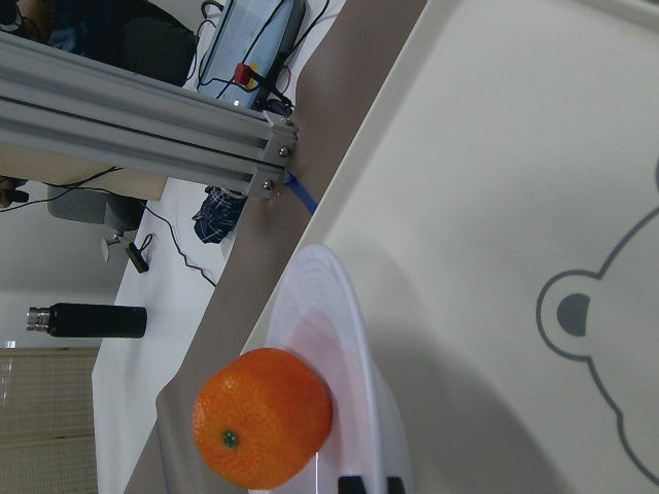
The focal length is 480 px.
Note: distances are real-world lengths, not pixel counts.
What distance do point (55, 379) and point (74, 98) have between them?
209.0cm

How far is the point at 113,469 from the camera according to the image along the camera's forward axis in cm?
114.8

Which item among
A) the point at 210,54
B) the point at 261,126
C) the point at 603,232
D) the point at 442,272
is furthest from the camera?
the point at 210,54

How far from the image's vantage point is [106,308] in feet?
3.447

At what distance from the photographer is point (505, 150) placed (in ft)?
0.756

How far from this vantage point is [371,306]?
29.4 centimetres

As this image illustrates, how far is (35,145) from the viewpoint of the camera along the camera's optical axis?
31.7 cm

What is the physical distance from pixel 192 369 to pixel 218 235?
261mm

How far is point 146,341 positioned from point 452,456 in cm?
95.4

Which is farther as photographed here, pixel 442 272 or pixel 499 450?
pixel 442 272

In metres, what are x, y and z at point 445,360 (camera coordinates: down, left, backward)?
(0.059, -0.058, -0.243)

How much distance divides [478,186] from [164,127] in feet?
0.750

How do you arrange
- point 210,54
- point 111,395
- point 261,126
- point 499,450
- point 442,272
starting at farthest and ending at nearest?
point 111,395
point 210,54
point 261,126
point 442,272
point 499,450

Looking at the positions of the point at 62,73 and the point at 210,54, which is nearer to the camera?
the point at 62,73

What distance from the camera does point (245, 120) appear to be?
37.0cm

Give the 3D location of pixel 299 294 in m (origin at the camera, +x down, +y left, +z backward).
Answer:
(0.026, 0.017, -0.249)

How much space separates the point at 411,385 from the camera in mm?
259

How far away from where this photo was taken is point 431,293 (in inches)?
10.08

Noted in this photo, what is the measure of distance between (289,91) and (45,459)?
70.79 inches

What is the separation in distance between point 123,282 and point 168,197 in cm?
38.3

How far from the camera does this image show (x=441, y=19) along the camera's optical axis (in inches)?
10.69

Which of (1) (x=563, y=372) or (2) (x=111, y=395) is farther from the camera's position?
(2) (x=111, y=395)

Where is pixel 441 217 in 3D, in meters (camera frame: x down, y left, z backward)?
(-0.015, -0.060, -0.258)
